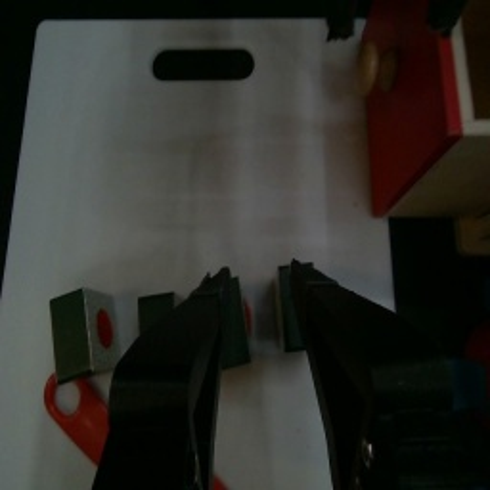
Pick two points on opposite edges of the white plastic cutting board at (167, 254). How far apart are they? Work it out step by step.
True span ≈ 27.4 cm
Edges: (8, 254), (389, 254)
Span in pixels = 389 − 8 = 381 px
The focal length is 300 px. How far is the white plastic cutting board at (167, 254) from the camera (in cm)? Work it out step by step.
Depth = focal length × true span ÷ span in pixels = 300 × 27.4 ÷ 381 = 21.6 cm
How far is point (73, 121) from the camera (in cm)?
23.3
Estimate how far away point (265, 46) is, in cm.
24.6
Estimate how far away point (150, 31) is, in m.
0.249
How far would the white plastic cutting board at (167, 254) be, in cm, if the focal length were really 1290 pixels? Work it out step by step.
Depth = focal length × true span ÷ span in pixels = 1290 × 27.4 ÷ 381 = 92.8 cm
